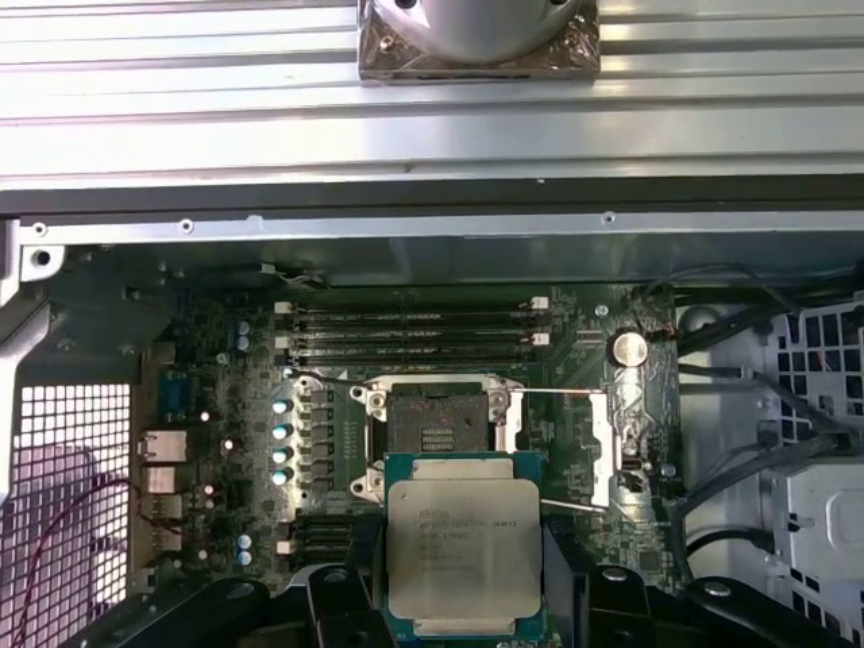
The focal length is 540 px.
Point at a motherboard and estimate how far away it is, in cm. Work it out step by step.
Location: (292, 392)
Edges: (143, 438), (679, 438)
Size in pixels = 679 − 143 = 536 px
Real size ≈ 30.1 cm
Distance = focal length × real size ÷ size in pixels = 540 × 30.1 ÷ 536 = 30.3 cm
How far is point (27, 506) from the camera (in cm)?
21.2
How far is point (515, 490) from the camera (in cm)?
15.1
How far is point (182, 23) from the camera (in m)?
0.356
